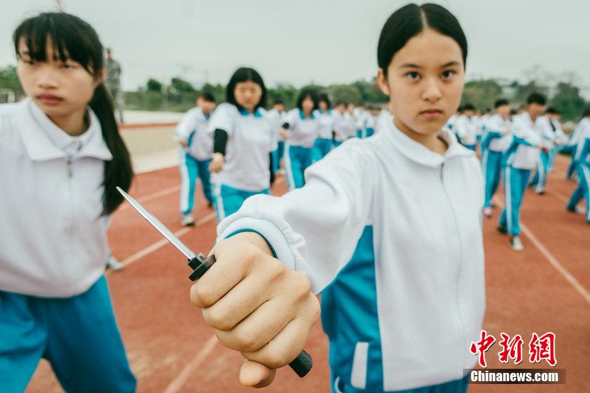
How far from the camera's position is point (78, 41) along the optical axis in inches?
58.0

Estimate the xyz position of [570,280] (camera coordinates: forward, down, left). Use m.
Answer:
(4.12, 0.89, -2.91)

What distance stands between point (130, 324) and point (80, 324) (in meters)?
1.62

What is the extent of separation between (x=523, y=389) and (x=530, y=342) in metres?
0.47

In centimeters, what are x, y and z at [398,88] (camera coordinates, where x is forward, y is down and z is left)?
(120, -33, -32)

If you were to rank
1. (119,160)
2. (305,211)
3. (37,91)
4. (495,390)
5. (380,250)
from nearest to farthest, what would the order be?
1. (305,211)
2. (380,250)
3. (37,91)
4. (119,160)
5. (495,390)

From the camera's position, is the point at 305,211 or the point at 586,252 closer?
the point at 305,211

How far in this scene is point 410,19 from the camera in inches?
46.3

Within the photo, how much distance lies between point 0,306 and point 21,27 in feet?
3.36

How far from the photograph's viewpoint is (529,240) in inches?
215

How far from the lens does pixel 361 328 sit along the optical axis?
48.3 inches

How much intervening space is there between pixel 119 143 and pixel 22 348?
3.02 ft

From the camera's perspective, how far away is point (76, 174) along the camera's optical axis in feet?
5.16

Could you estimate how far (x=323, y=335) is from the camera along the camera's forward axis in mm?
2975

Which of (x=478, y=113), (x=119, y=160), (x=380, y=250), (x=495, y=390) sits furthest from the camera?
(x=478, y=113)

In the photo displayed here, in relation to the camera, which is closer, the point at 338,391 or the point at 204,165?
the point at 338,391

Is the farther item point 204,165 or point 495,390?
point 204,165

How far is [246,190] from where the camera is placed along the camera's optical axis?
12.0 ft

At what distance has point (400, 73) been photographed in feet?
3.89

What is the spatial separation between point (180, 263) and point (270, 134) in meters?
1.80

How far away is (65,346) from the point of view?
1572 millimetres

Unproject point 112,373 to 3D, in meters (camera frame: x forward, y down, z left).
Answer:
(1.64, 0.75, 0.77)

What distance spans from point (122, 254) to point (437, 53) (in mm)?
4385
